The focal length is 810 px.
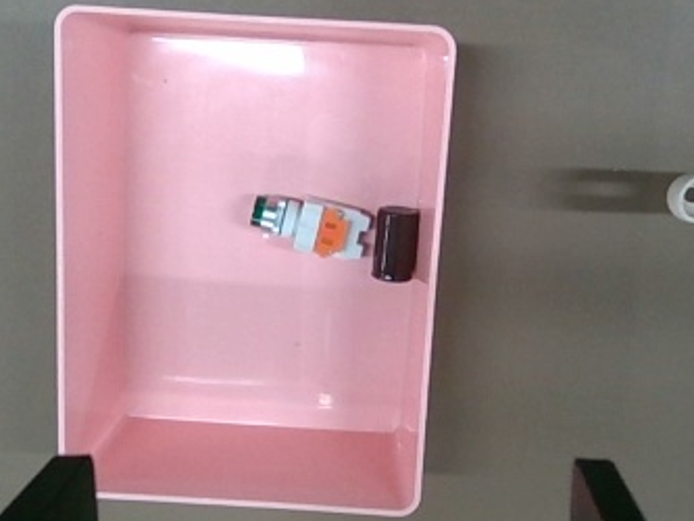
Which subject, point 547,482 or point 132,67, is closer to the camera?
point 132,67

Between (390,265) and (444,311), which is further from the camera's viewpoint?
(444,311)

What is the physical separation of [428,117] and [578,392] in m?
0.251

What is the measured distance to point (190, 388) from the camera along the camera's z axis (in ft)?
2.108

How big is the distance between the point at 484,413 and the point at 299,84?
293 millimetres

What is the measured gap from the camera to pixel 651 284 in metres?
0.612

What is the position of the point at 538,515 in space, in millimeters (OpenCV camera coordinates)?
(156, 206, 662)

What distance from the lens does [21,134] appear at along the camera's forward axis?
600 mm

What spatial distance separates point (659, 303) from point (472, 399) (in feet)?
0.535

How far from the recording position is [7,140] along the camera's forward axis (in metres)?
0.602

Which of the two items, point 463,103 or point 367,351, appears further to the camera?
point 367,351

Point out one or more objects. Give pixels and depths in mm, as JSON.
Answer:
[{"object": "bin", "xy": [96, 278], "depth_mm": 576}, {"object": "small black block", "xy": [394, 242], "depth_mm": 581}]

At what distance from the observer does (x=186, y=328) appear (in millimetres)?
630

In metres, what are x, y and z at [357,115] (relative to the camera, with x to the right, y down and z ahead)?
(0.008, -0.107, 0.587)

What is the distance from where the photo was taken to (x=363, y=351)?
63.1cm

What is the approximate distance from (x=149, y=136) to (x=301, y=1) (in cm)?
14.9

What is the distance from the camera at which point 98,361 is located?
1.952ft

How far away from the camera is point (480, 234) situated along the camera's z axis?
60.8 cm
